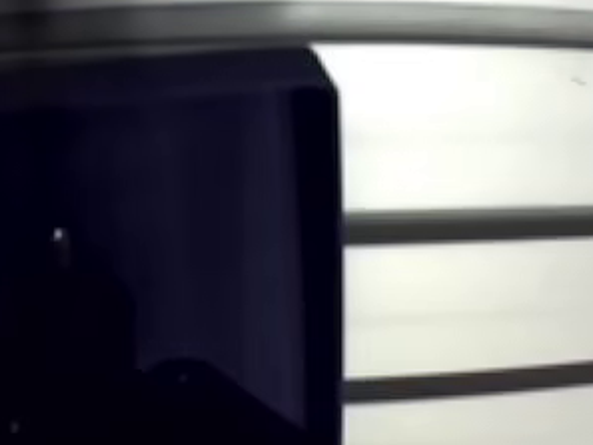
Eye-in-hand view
Can you tell if the point at (x=518, y=328) is closer to the camera than the point at (x=58, y=254)?
No
The point at (x=536, y=204) from the point at (x=58, y=254), distance?
Roughly 11.7 cm
Give the depth of the point at (x=496, y=142) relative to the camera.
Roughly 17.9 cm
Estimate the distance that separates the point at (x=416, y=346) and the point at (x=488, y=330).
Roughly 2.0 cm
